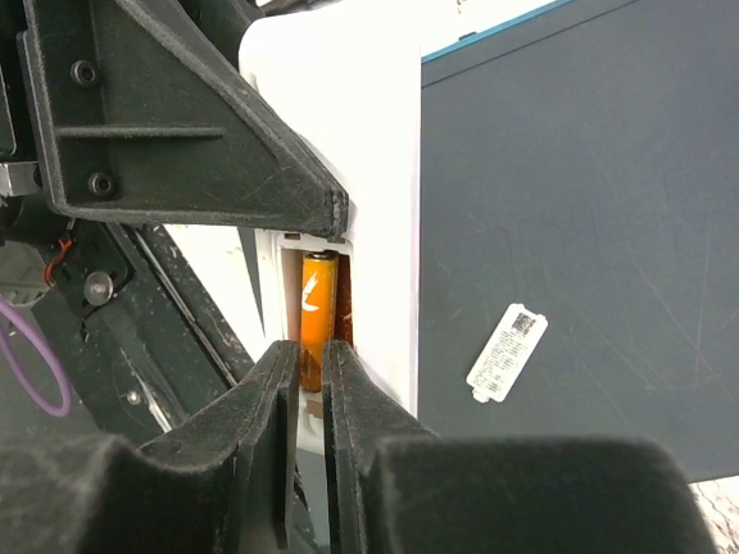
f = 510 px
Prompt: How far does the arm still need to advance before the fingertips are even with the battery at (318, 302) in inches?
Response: 0.2 in.

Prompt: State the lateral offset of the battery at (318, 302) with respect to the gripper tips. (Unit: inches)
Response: Right by 0.1 in.

